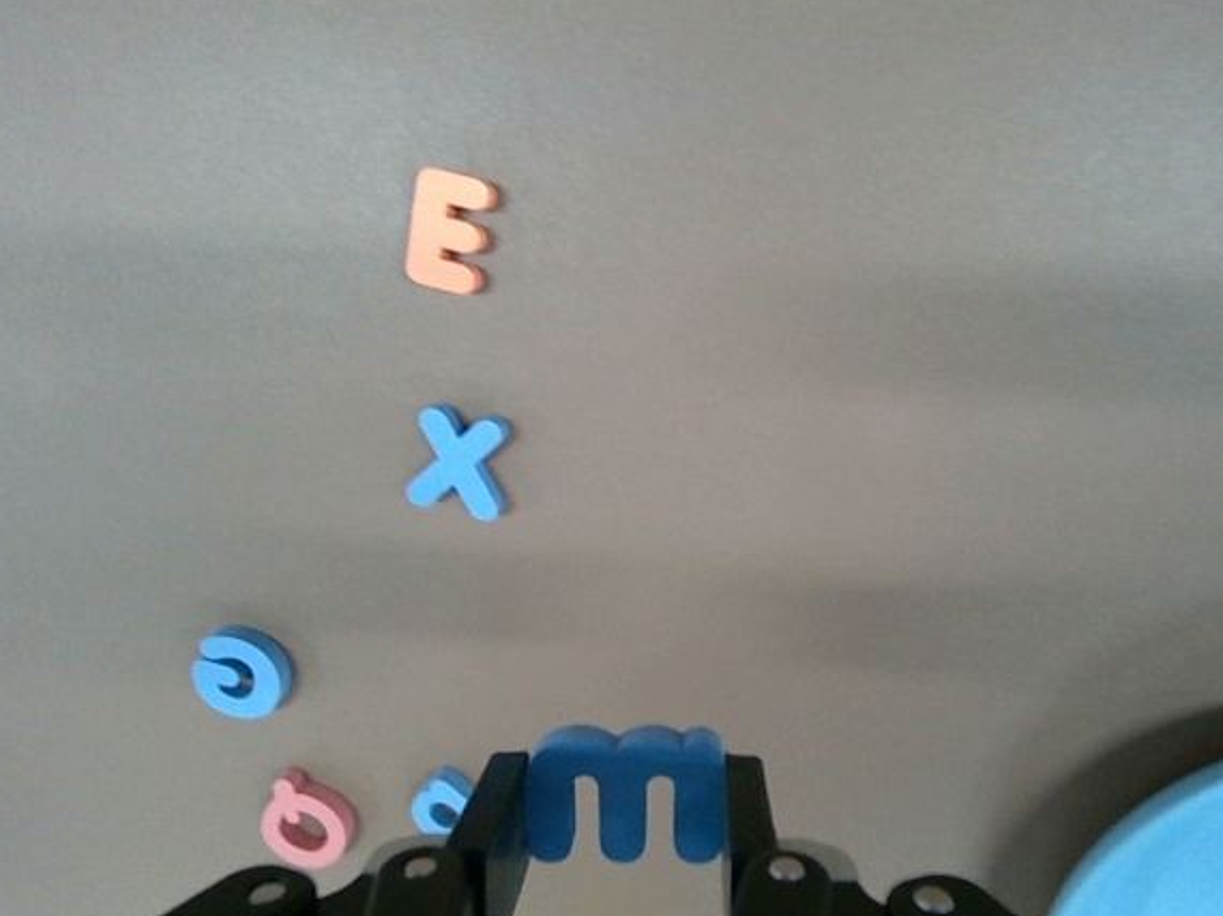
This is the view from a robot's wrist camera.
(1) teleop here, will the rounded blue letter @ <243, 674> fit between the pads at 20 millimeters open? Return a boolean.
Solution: False
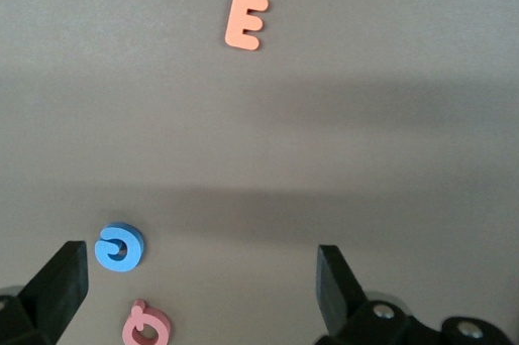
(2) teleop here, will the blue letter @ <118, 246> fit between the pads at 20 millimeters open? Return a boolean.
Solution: False
